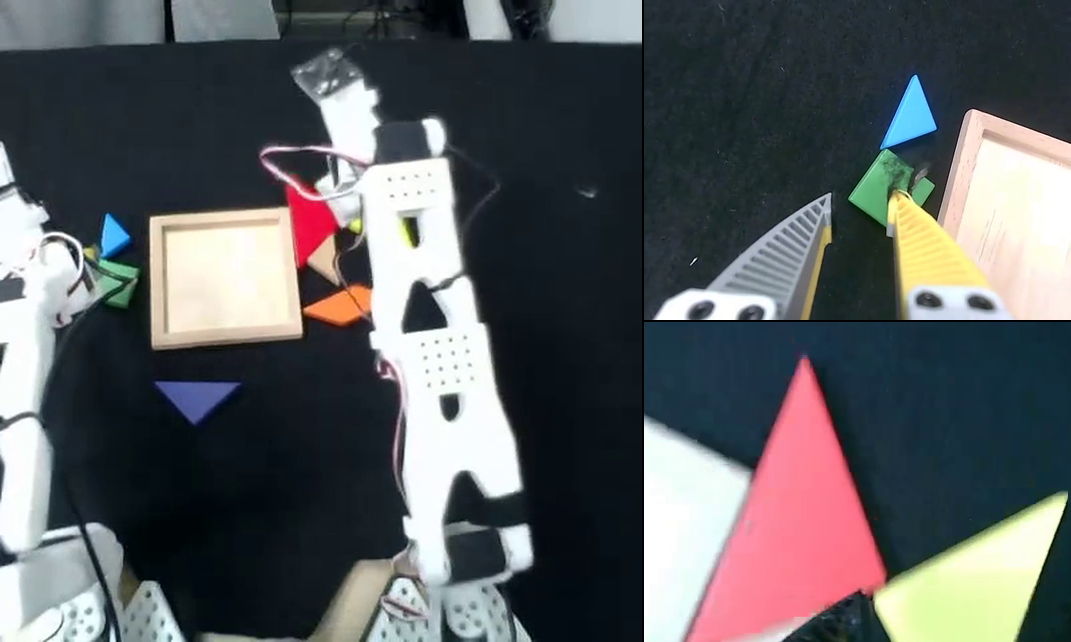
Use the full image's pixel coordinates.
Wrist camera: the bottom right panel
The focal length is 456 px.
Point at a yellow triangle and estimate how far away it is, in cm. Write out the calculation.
Location: (972, 612)
Endpoints: (882, 588), (1017, 637)
Span in pixels = sqrt((1017 - 882)^2 + (637 - 588)^2) = 144 px
Physical span ≈ 4.7 cm
Distance from the camera = focal length * physical span / span in pixels = 456 * 4.7 / 144 = 14.9 cm
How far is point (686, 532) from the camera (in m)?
0.138
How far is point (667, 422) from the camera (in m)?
0.136
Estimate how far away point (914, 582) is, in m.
0.148
